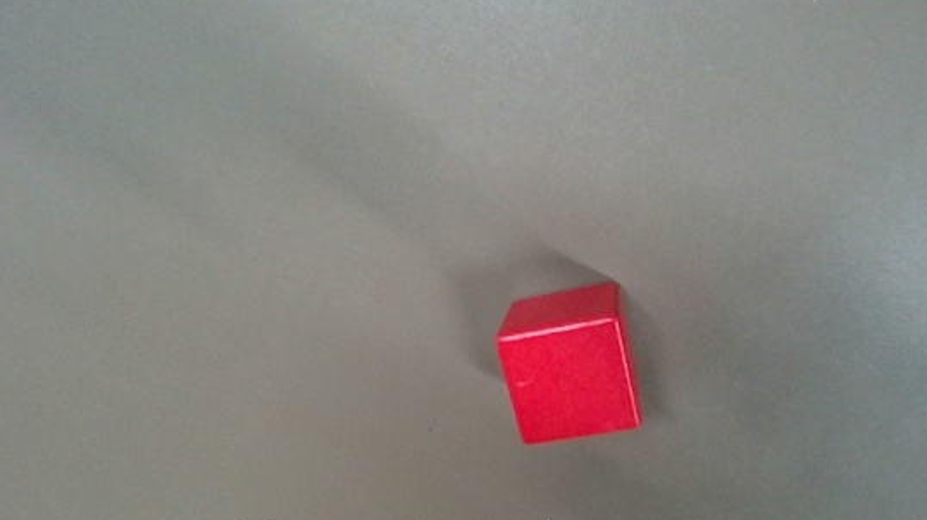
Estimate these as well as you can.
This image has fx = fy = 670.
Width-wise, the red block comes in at 4.9 cm.
